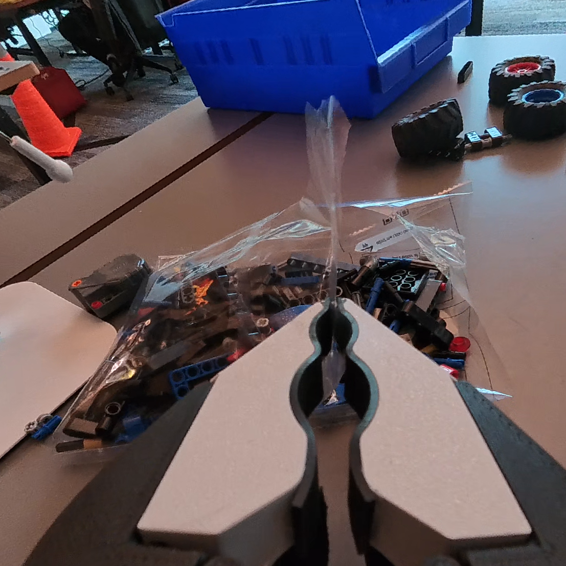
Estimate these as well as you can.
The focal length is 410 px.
> I need to know: is the spot at pixel 534,68 over 90 cm from the camera?
No
> Which has the lower depth value, the blue bin at 313,42 or the spot at pixel 151,252? Reply in plain English.
Comparing how far the blue bin at 313,42 and the spot at pixel 151,252 are from the camera, the nearer is the spot at pixel 151,252.
> What's the z-distance of the spot at pixel 303,80 from the camera? Reply in plain English.
The camera sees the spot at pixel 303,80 at a depth of 46.8 cm.
> Is it the spot at pixel 0,174 or the spot at pixel 494,492 that's closer to the camera? Reply in plain English.
Between the spot at pixel 0,174 and the spot at pixel 494,492, the lens is nearest to the spot at pixel 494,492.
